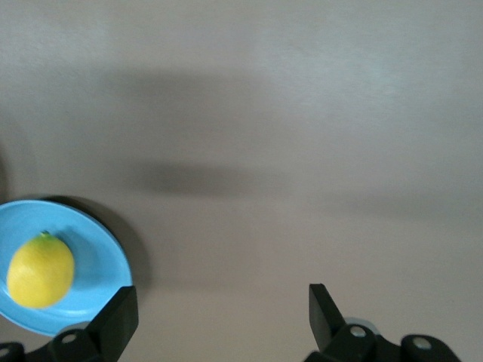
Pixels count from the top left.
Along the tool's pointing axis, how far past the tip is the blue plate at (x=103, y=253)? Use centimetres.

About 19.6 cm.

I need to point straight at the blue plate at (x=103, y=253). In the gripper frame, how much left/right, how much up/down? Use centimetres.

Shift 16.3 cm left and 5.3 cm down.

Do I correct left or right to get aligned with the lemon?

Looks like left.

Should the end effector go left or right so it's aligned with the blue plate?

I'm going with left.

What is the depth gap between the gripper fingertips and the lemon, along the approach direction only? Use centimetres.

Roughly 15.0 cm ahead of the tips.

